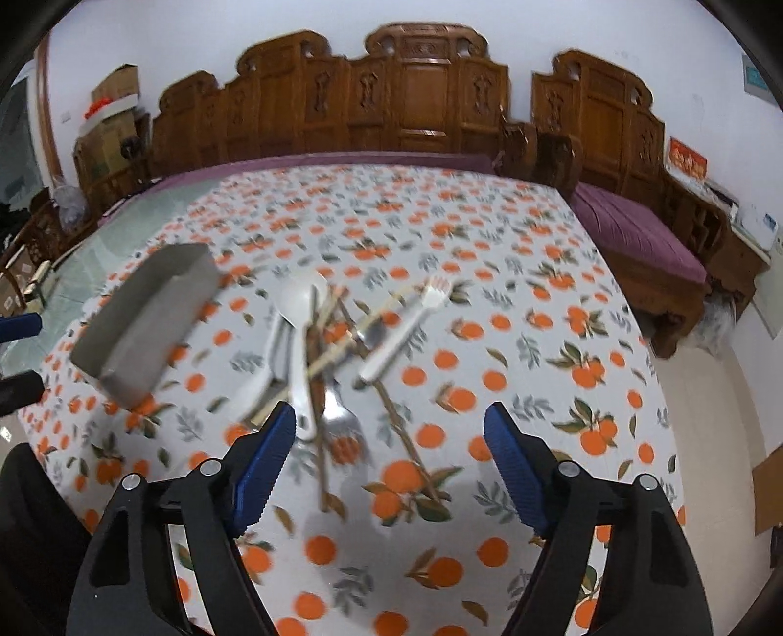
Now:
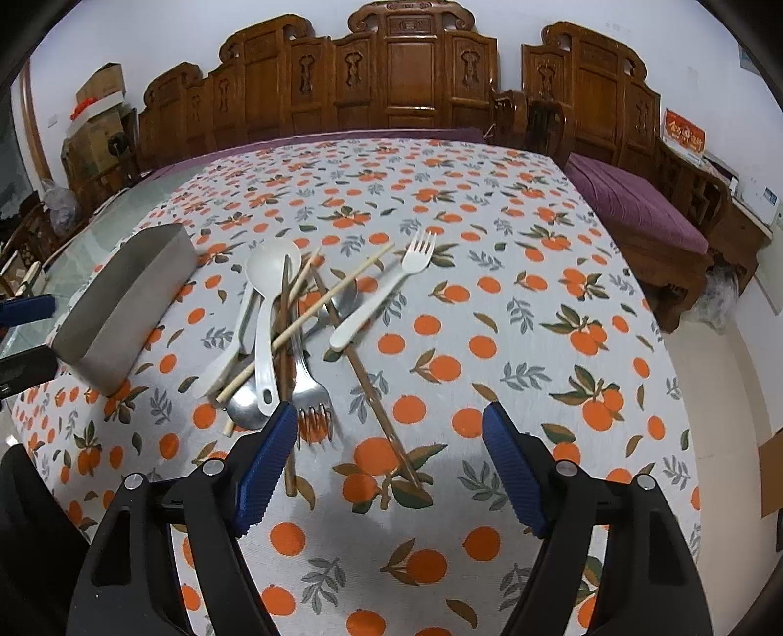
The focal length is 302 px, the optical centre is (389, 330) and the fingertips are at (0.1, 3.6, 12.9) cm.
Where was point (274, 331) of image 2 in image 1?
[306, 360]
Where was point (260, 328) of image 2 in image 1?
[293, 357]
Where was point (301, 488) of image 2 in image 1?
[333, 505]
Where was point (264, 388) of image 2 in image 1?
[299, 414]
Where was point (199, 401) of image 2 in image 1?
[231, 422]
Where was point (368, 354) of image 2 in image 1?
[393, 385]
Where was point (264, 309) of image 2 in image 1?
[295, 338]
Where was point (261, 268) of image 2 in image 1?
[288, 296]
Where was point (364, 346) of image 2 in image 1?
[390, 377]
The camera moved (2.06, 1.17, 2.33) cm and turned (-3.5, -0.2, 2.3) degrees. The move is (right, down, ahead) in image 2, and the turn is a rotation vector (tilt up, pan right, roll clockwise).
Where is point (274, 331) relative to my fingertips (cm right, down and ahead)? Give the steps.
Same point in image 1: (306, 360)
Lens distortion: too large to triangulate
Depth ≈ 21.4 cm
Right of the camera ≈ -8.6 cm
Down from the camera ≈ 0.1 cm
Offset = (right, down, depth) - fingertips = (-8.6, 0.1, 21.4) - (0.1, 3.6, 12.9) = (-8.7, -3.5, 8.5) cm
Between the fingers? no
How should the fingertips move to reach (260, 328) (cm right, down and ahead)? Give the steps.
Same point in image 1: (293, 357)
Lens distortion: too large to triangulate
Depth ≈ 20.2 cm
Right of the camera ≈ -9.2 cm
Down from the camera ≈ -0.2 cm
Offset = (right, down, depth) - fingertips = (-9.2, -0.2, 20.2) - (0.1, 3.6, 12.9) = (-9.3, -3.8, 7.3) cm
Between the fingers? no
